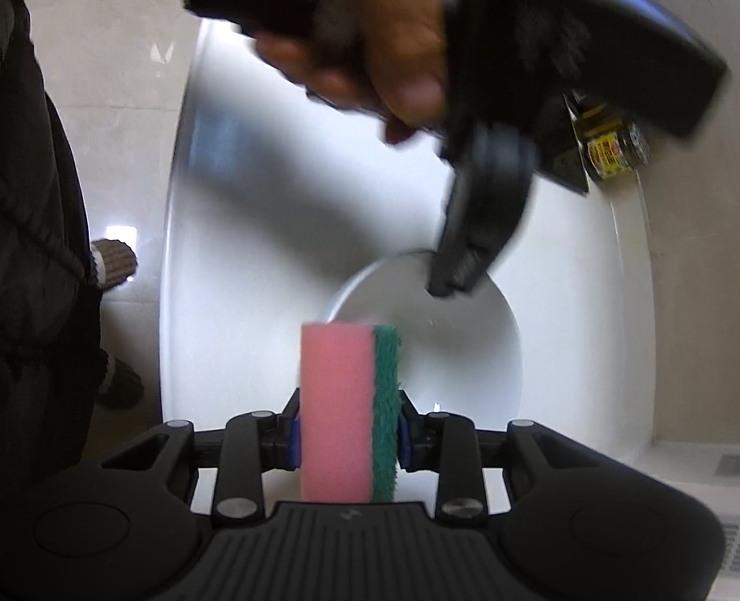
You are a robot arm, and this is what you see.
I want the one farther from the camera, the pink sponge at column 335, row 410 or the spot at pixel column 399, row 199.
the spot at pixel column 399, row 199
What's the distance to the spot at pixel column 355, row 65 from the camera position (mm)?
approximately 117 millimeters
Compute the norm of the vector from the bowl at column 438, row 343 to the spot at pixel column 571, row 366. Measure in mm.
approximately 229 millimeters
For this photo, is the bowl at column 438, row 343 or the spot at pixel column 323, row 492 closer to the camera?
the spot at pixel column 323, row 492
Please estimate how far the spot at pixel column 399, row 199 lies from the pink sponge at column 335, row 410. Measure in mm.
approximately 229 millimeters
distance camera the spot at pixel column 571, row 366
Measure in mm.
approximately 396 millimeters
What's the z-distance of the spot at pixel column 278, row 171 from the camera (mm)?
approximately 262 millimeters
